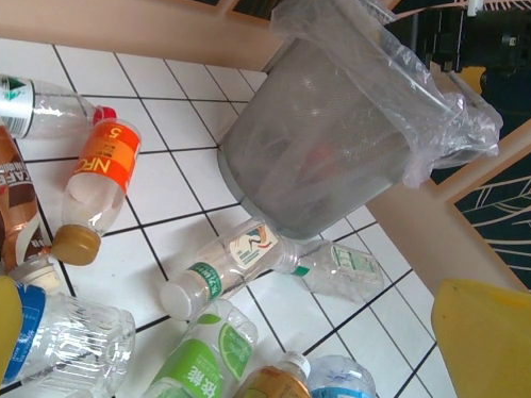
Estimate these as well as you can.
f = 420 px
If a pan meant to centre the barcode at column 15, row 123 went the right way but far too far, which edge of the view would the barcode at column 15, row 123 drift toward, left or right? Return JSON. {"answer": "right"}
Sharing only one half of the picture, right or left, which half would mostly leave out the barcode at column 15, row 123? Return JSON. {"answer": "right"}
